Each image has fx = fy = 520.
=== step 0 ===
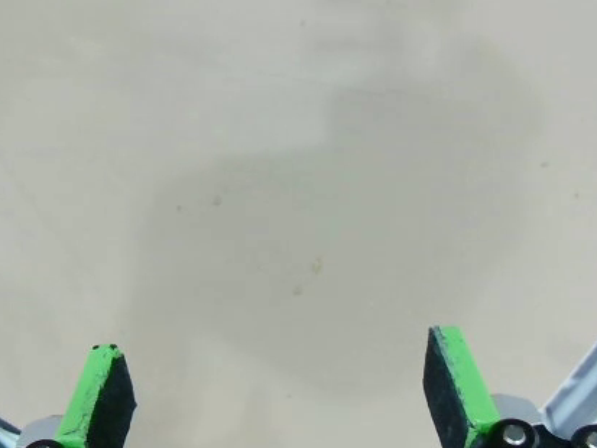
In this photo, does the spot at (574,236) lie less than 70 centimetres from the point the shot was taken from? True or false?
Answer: true
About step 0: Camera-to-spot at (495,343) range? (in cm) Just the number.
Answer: 36.2
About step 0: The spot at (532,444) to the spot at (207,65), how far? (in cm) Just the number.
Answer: 27.8
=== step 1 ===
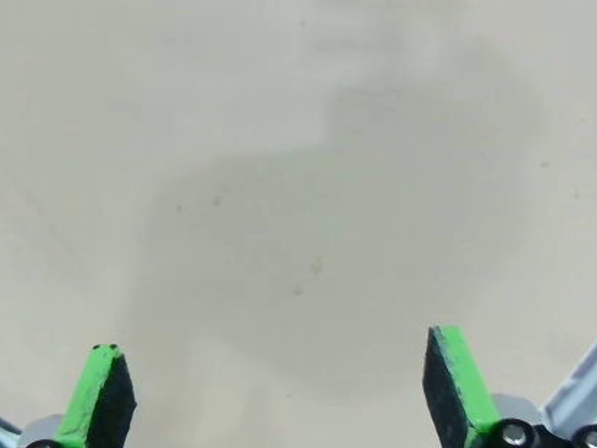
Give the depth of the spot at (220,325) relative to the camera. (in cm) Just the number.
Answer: 36.4
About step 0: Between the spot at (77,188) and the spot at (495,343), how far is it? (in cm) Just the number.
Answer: 31.6
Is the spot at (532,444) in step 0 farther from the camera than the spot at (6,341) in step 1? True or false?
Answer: false
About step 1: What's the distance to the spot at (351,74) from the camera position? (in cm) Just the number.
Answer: 30.6
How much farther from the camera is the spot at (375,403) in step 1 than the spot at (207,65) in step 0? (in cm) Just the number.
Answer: 7.4
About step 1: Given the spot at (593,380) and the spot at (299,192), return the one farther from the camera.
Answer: spot at (593,380)
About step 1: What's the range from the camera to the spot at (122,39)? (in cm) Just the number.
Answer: 30.2
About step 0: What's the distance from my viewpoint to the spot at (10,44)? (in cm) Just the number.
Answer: 30.3
